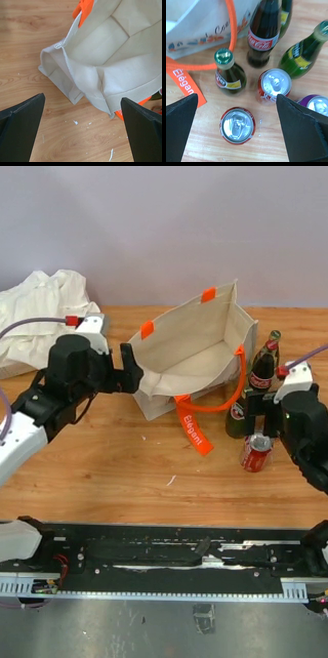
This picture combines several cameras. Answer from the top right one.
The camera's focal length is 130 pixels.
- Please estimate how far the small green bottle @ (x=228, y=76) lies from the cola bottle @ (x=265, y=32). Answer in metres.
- About 0.095 m.
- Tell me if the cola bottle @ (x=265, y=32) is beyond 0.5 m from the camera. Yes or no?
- no
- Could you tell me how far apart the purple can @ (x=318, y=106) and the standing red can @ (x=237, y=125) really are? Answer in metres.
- Looks like 0.144 m.
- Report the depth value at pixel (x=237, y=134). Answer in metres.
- Maybe 0.213 m.
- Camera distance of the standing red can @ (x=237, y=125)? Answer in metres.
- About 0.216 m.
